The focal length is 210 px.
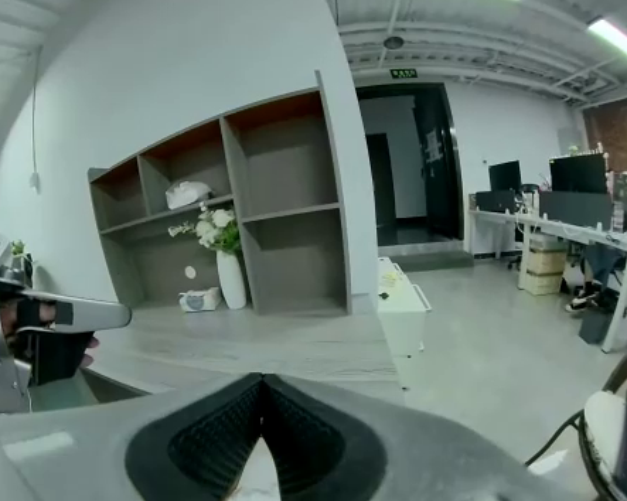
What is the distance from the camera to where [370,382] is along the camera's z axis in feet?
1.011

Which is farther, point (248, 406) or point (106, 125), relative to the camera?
point (106, 125)

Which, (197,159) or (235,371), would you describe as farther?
(197,159)

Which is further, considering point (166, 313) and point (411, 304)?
point (411, 304)

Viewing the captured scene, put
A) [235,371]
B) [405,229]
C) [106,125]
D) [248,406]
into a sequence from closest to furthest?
[248,406] → [235,371] → [106,125] → [405,229]

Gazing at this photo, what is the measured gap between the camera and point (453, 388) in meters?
1.002

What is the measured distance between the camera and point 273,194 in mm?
614

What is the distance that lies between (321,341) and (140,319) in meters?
0.635

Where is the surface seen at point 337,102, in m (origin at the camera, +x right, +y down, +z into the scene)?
(0.081, -0.414, 0.558)

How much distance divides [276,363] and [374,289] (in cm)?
39.9

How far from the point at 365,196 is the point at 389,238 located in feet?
10.698

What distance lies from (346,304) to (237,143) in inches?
21.20

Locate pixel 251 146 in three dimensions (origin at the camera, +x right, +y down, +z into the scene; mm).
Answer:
(-172, -311, 588)

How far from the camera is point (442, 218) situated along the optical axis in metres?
3.673

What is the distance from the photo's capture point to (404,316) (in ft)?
3.032

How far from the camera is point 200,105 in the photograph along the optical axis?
0.571m

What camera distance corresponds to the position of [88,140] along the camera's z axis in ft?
2.015

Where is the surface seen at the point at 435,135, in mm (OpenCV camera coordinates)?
(2065, -1909, 3296)

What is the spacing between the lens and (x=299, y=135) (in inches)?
22.76

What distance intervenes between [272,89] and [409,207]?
4099 mm

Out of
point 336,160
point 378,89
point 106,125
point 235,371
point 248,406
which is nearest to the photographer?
point 248,406

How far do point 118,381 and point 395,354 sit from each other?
111.0cm

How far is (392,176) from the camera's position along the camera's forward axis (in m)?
4.034
